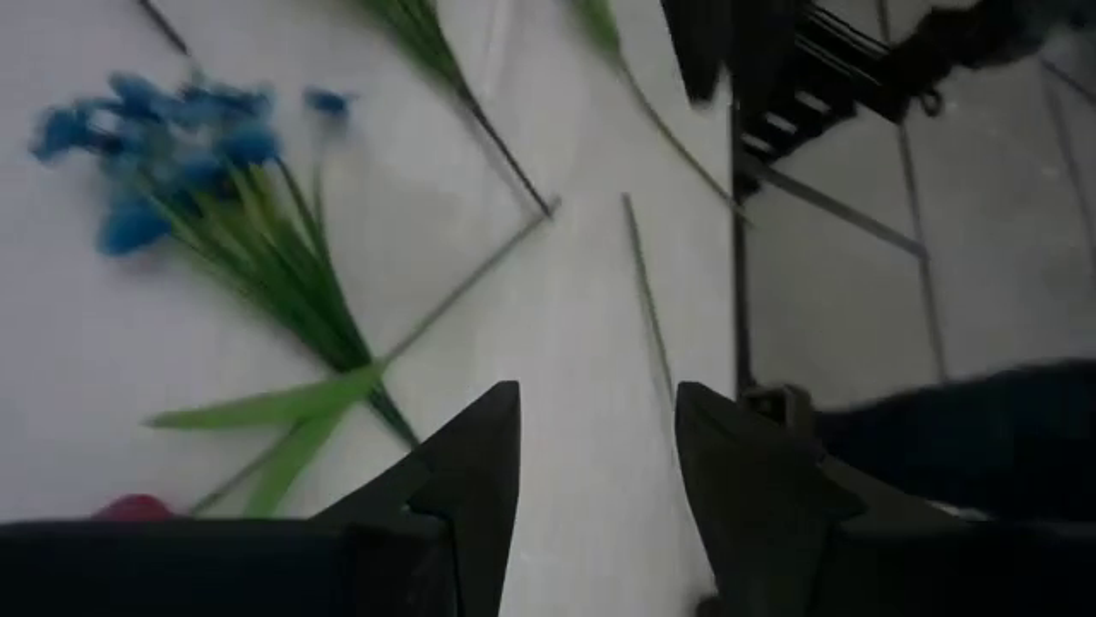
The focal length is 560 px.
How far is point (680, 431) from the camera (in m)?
0.102
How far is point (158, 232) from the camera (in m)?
0.265
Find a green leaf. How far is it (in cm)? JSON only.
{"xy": [298, 403], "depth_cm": 26.5}
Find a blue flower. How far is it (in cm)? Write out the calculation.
Pixel: (134, 225)
Edges: (115, 197), (140, 247)
Span in pixels = √((140 − 115)² + (247 − 197)²) = 56 px
Real span ≈ 2.5 cm
Distance from the camera = focal length × real span ÷ span in pixels = 560 × 2.5 ÷ 56 = 25.0 cm
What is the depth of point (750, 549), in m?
0.075
